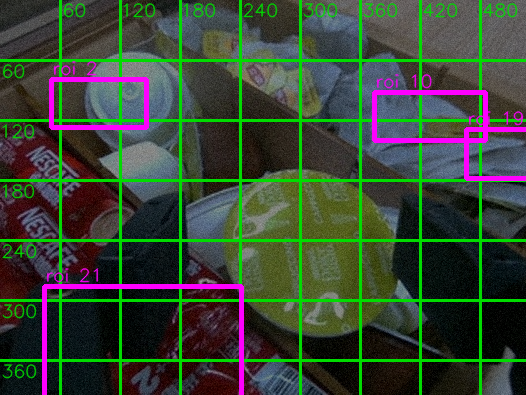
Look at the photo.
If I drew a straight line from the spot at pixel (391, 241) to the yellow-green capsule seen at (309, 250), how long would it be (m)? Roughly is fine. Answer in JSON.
{"value_m": 0.02}
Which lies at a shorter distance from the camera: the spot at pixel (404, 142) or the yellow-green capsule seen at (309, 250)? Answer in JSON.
{"value": "yellow-green capsule seen at (309, 250)"}
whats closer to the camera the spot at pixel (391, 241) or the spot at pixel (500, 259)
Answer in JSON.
{"value": "spot at pixel (500, 259)"}
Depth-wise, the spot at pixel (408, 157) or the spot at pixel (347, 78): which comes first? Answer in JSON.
{"value": "spot at pixel (408, 157)"}
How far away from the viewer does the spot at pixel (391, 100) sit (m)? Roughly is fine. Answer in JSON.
{"value_m": 0.16}
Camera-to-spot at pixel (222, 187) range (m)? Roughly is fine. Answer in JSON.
{"value_m": 0.16}
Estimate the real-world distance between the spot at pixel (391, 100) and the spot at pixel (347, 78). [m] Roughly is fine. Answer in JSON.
{"value_m": 0.03}
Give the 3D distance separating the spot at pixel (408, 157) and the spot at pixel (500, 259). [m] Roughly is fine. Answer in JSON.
{"value_m": 0.08}
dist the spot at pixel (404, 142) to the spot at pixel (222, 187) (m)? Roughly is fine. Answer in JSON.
{"value_m": 0.08}
